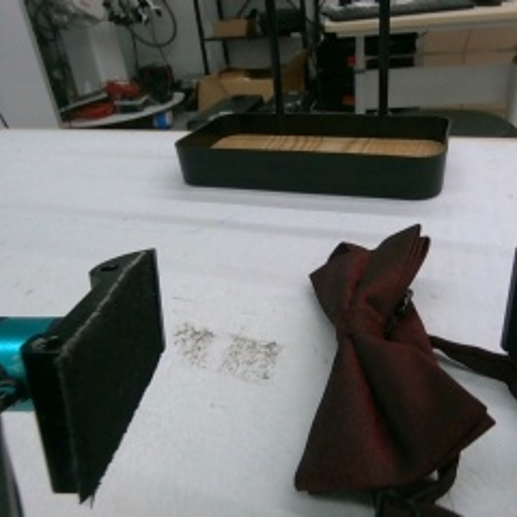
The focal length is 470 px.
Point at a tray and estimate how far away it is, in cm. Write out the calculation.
Location: (326, 154)
Endpoints: (177, 150), (444, 159)
Span in the image = sqrt((444 - 177)^2 + (159 - 150)^2) = 267 px
Real span: about 18.9 cm
Depth = focal length * real span / span in the image = 470 * 18.9 / 267 = 33.3 cm
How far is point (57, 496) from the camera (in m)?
0.15
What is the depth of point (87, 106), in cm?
287.7
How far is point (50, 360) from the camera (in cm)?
6.4
